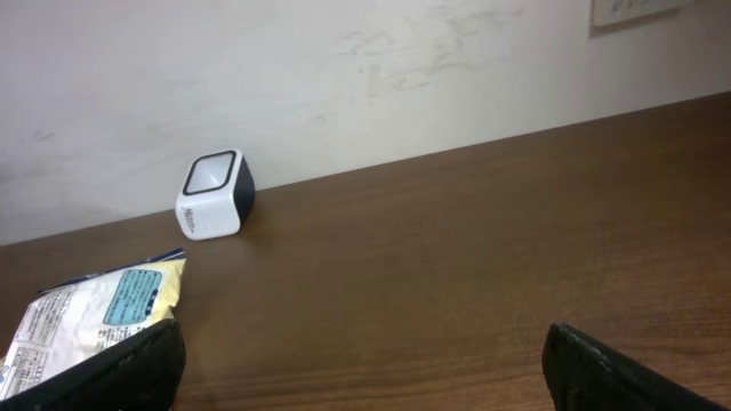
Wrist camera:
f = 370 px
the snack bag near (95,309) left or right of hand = left
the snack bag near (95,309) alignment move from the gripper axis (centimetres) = left by 24 and down by 16
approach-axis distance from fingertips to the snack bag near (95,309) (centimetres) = 19
